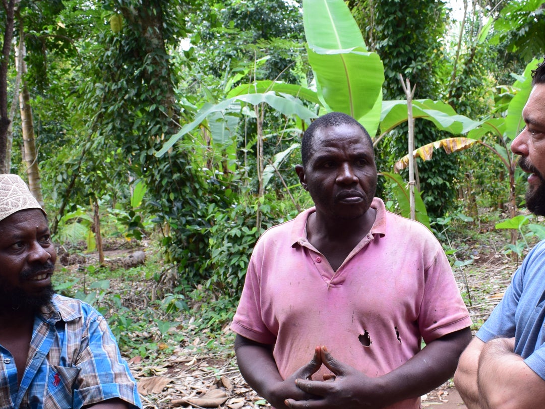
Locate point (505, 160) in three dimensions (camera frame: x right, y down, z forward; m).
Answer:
(2.68, -0.50, 7.65)

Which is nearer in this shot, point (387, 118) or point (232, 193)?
point (387, 118)

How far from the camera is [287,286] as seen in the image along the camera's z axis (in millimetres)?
2050

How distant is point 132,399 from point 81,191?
7159 millimetres

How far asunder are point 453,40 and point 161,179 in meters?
7.66

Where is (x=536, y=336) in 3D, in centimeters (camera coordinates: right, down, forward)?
(66, 33, 164)

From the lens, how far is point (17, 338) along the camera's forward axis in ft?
6.42

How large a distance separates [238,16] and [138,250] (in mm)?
5678

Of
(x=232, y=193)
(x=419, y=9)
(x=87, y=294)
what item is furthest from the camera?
(x=419, y=9)

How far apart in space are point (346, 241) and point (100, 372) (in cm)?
84

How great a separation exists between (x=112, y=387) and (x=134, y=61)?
6.84 metres

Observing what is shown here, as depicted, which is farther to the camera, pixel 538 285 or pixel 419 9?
pixel 419 9

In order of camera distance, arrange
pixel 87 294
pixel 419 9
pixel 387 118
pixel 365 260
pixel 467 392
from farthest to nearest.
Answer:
pixel 419 9, pixel 87 294, pixel 387 118, pixel 365 260, pixel 467 392

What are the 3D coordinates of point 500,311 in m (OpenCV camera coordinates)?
(0.64, 0.30, 1.85)

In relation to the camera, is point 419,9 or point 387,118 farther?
point 419,9

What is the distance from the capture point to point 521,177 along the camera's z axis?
31.2ft

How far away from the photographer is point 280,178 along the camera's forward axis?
676 centimetres

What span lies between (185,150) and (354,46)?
3.90 meters

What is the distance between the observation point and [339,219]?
2.12 meters

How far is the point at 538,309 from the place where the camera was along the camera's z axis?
1.64 meters

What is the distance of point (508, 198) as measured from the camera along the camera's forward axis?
12.6m

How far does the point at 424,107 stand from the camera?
5464 mm

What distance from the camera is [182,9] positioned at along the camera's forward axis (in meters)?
8.62
